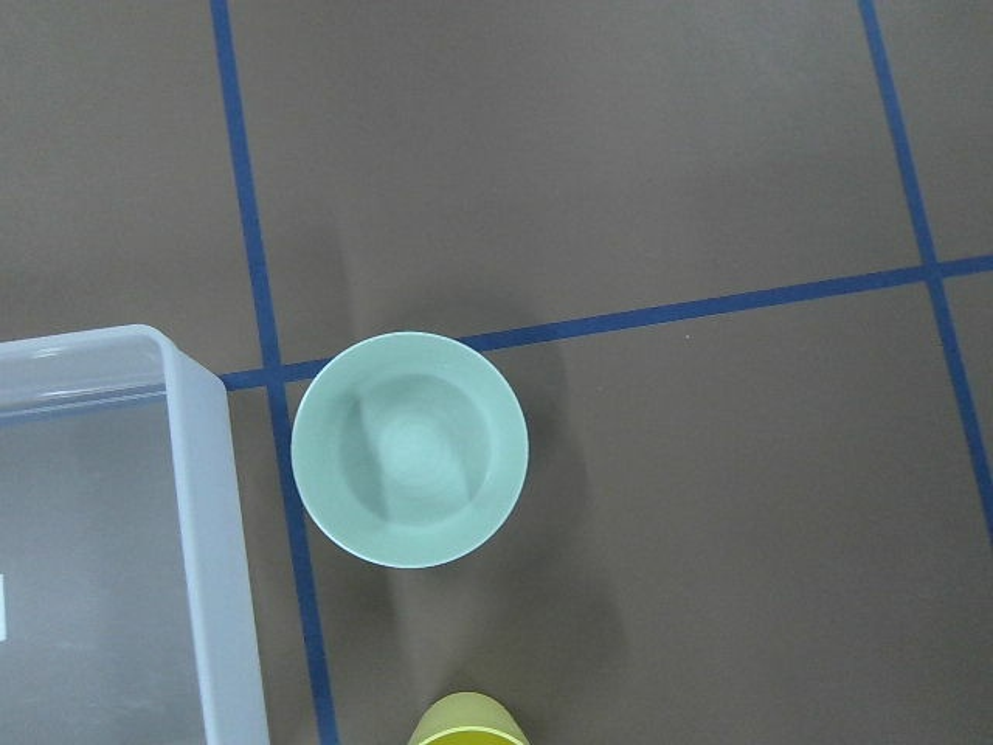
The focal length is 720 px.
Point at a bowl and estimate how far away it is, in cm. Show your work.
Location: (408, 450)
Edge pixels: (292, 450), (528, 450)
Size in pixels = 528 - 292 = 236 px
Actual size ~ 12.4 cm
Depth = focal length * actual size / size in pixels = 720 * 12.4 / 236 = 37.8 cm
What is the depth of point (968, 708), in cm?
39.0
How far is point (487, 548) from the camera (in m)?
0.405
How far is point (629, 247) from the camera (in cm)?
42.3
